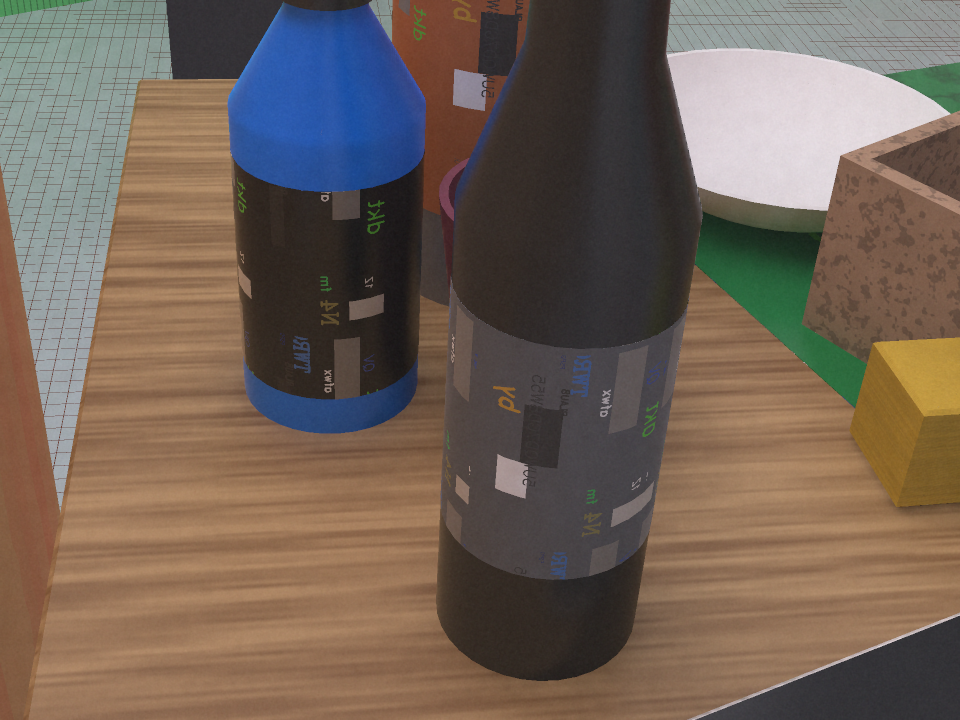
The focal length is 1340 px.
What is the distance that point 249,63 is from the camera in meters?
0.417

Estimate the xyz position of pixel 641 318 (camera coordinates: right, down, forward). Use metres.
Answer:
(0.038, -0.010, 0.314)

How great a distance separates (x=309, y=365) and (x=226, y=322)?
82 mm

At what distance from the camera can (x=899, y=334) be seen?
50.1 cm

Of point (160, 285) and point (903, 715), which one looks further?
point (160, 285)

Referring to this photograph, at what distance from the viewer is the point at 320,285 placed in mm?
431

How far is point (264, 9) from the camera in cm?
220.9

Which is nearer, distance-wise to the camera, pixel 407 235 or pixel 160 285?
pixel 407 235

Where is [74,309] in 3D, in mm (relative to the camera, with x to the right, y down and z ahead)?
(-633, -79, 2096)

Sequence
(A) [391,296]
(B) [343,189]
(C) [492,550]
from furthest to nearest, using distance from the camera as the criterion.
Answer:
1. (A) [391,296]
2. (B) [343,189]
3. (C) [492,550]

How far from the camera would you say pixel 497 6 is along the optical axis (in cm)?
46.1

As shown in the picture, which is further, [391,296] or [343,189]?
[391,296]

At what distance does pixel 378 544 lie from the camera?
0.423 meters

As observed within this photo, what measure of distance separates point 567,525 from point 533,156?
10.1 cm

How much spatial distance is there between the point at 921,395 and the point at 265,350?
8.52 inches

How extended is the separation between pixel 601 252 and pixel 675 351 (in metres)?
0.045

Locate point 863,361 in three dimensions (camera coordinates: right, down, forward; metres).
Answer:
(0.148, 0.001, 0.519)

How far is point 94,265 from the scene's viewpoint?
2.203 meters

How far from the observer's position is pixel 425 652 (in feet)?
1.270

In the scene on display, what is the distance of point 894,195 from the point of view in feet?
1.581

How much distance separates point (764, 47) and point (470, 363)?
296.3 cm

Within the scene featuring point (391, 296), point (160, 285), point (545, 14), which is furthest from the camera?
point (160, 285)

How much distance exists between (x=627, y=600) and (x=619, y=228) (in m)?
0.126
